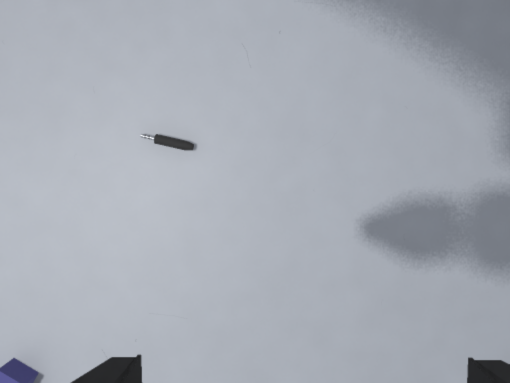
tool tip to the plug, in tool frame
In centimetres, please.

9.7 to the left / 7.7 up / 24.4 forward

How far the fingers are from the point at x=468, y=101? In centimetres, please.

32.6

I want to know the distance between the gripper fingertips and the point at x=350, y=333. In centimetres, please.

27.9

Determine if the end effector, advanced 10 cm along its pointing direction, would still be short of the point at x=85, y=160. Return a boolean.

True

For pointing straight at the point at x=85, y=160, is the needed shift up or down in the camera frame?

up

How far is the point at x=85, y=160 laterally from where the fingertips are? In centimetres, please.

18.1 to the left

